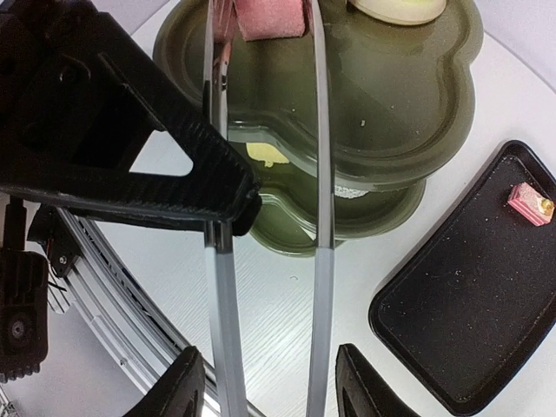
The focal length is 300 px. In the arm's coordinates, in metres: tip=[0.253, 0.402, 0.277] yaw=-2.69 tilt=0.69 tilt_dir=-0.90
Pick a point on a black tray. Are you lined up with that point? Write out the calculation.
Black tray: at (467, 310)
Going straight down, the gripper lands at: (310, 294)
Offset right in the image ≈ 0.212 m
Offset up in the image ≈ -0.039 m
Image right, in the arm's axes = (cos(yaw), sin(yaw)) = (cos(-2.69), sin(-2.69)) = (-0.900, -0.436)
Image up, in the arm's axes = (-sin(yaw), cos(yaw)) = (0.436, -0.900)
Move = offset right * image right + offset up * image up = 0.212 * (-0.900, -0.436) + (-0.039) * (0.436, -0.900) = (-0.208, -0.057) m
Target = tip + move = (0.253, 0.402) + (-0.208, -0.057) = (0.045, 0.345) m
Distance to move = sqrt((-0.208)^2 + (-0.057)^2) = 0.216 m
Lined up (within 0.02 m)? 0.216 >= 0.02, so no
